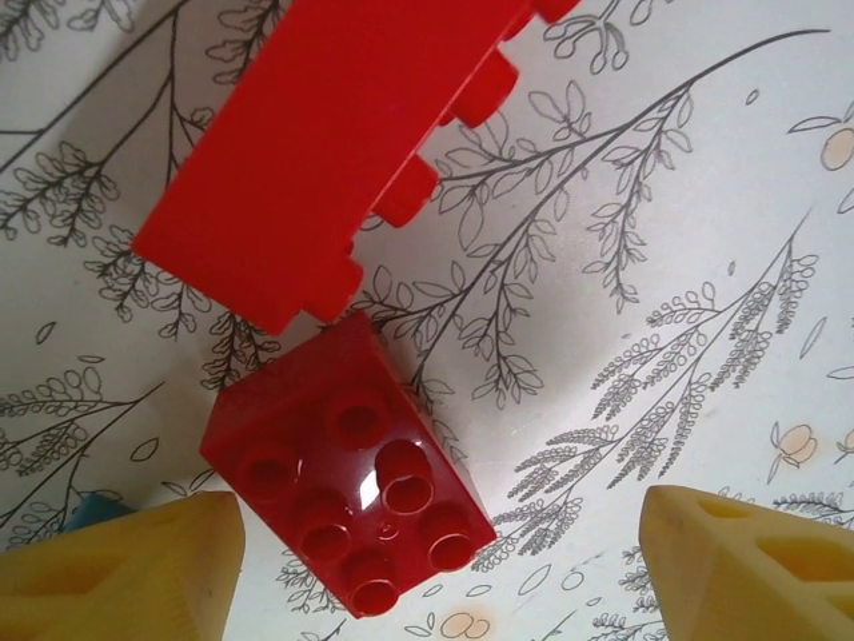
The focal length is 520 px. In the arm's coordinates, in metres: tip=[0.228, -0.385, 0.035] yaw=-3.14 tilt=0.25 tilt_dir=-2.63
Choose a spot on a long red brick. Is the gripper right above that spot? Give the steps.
Long red brick: at (320, 147)
Going straight down, the gripper lands at: (441, 511)
Gap right in the picture ≈ -0.017 m
Gap up in the picture ≈ 0.062 m
Picture right, in the arm's axes = (cos(yaw), sin(yaw)) = (cos(-3.14), sin(-3.14)) = (-1.000, -0.002)
Picture up, in the arm's axes = (-sin(yaw), cos(yaw)) = (0.002, -1.000)
Move = gap right × picture right + gap up × picture up = -0.017 × (-1.000, -0.002) + 0.062 × (0.002, -1.000) = (0.017, -0.062) m
Goal = tip + move = (0.228, -0.385) + (0.017, -0.062) = (0.245, -0.447) m
Length of the move = √(0.017² + (-0.062)²) = 0.064 m
Lined up (within 0.02 m)? 0.064 ≥ 0.02, so no
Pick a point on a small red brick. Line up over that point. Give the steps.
Small red brick: at (350, 484)
Going straight down, the gripper lands at: (441, 511)
Gap right in the picture ≈ -0.016 m
Gap up in the picture ≈ 0.009 m
Picture right, in the arm's axes = (cos(yaw), sin(yaw)) = (cos(-3.14), sin(-3.14)) = (-1.000, -0.002)
Picture up, in the arm's axes = (-sin(yaw), cos(yaw)) = (0.002, -1.000)
Move = gap right × picture right + gap up × picture up = -0.016 × (-1.000, -0.002) + 0.009 × (0.002, -1.000) = (0.016, -0.009) m
Goal = tip + move = (0.228, -0.385) + (0.016, -0.009) = (0.244, -0.394) m
Length of the move = √(0.016² + (-0.009)²) = 0.018 m
Lined up to begin with (within 0.02 m)? 0.018 < 0.02, so yes
